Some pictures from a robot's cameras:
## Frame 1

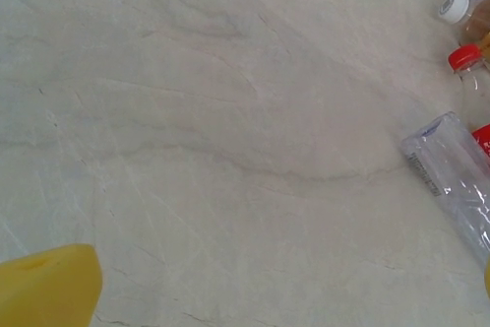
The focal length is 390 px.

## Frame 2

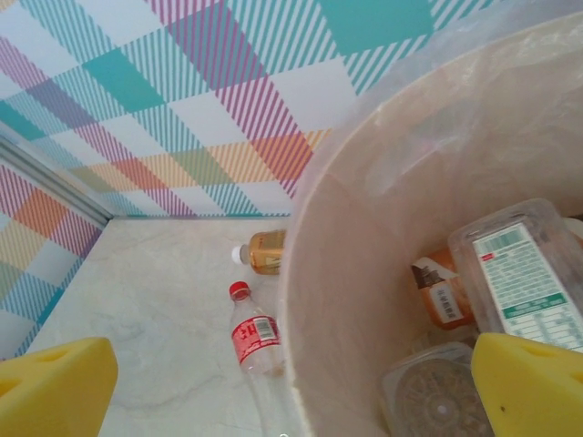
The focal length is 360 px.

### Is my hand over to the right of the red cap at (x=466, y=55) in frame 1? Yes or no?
No

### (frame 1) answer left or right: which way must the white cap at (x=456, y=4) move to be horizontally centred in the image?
Left

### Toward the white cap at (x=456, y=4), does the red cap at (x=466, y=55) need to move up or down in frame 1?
Up

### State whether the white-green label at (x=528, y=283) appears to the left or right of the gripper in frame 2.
Right

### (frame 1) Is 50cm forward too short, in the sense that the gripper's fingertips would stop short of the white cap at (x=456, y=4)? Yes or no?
No

